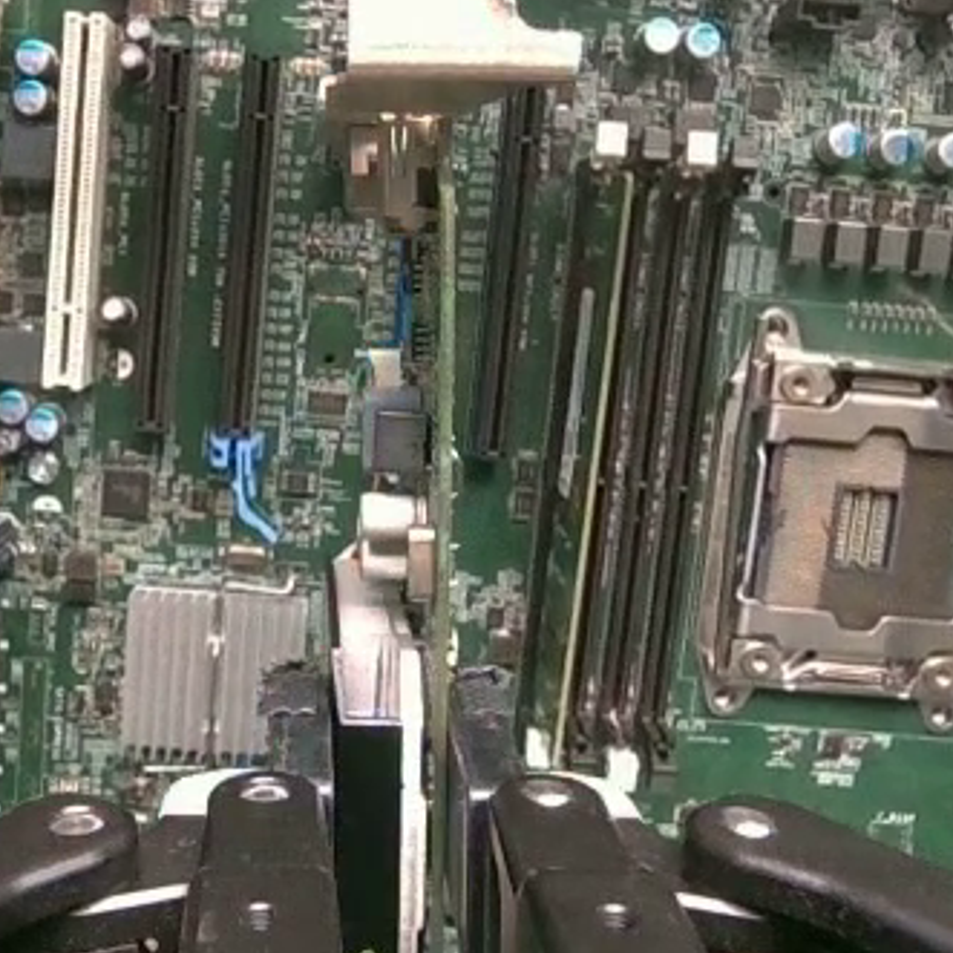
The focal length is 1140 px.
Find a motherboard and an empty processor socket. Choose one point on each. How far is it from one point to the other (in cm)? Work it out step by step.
Motherboard: pixel (266, 539), depth ≈ 28.1 cm
Empty processor socket: pixel (868, 539), depth ≈ 27.9 cm
Gap across the image ≈ 14.9 cm
Depth gap = 28.1 − 27.9 = 0.2 cm
Total distance = √(gap across the image² + depth gap²) = √(14.9² + 0.2²) = 14.9 cm
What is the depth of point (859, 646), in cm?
28.0
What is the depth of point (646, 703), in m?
0.281
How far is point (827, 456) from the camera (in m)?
0.276
